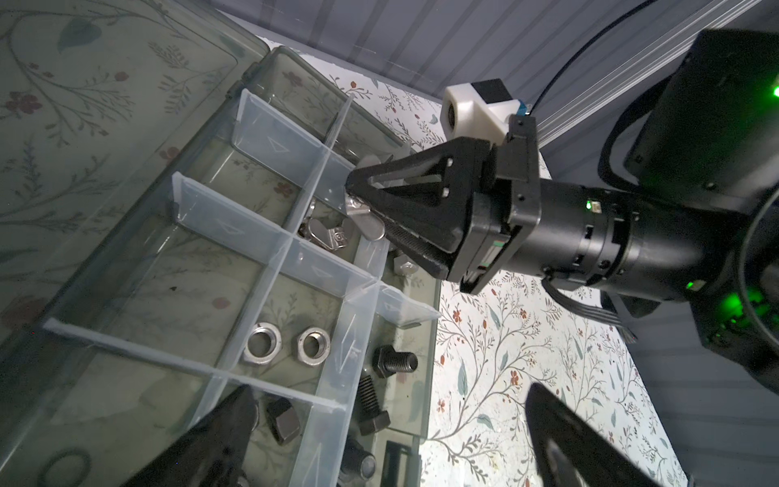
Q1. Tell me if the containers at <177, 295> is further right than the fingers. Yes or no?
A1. no

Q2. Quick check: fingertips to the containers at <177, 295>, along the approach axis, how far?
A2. 7.5 cm

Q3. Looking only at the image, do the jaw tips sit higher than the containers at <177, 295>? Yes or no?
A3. no

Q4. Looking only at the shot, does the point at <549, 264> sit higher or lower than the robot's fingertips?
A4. higher

